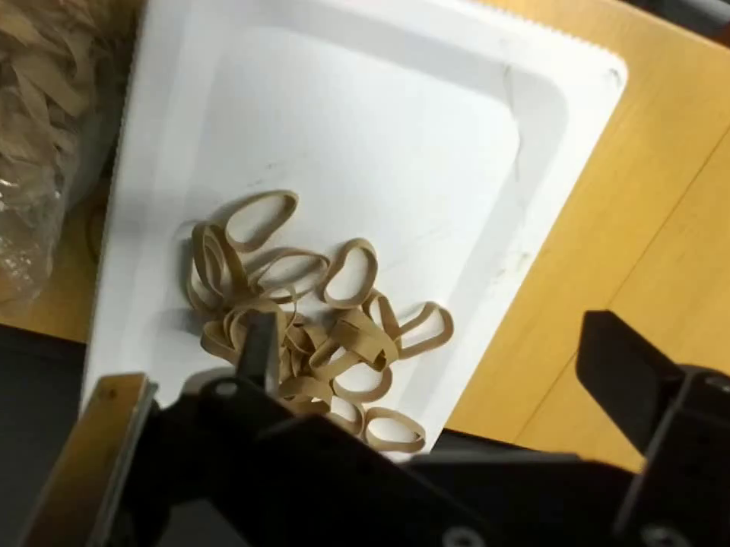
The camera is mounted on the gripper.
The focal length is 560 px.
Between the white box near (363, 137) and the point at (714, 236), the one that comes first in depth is the white box near (363, 137).
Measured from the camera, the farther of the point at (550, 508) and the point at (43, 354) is the point at (43, 354).
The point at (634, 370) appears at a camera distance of 136 mm.
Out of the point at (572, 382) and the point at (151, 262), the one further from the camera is the point at (572, 382).
